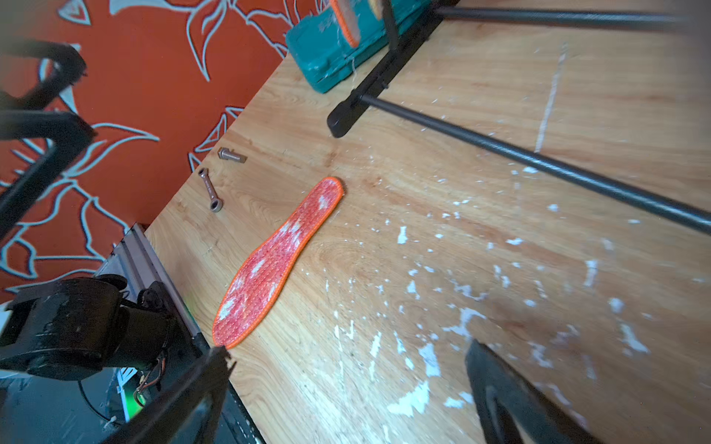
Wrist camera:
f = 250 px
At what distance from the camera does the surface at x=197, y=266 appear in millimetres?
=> 392mm
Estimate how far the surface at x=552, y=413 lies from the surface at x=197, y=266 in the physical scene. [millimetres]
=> 439mm
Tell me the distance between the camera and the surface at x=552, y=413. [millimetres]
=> 62mm
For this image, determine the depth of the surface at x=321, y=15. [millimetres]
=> 491mm
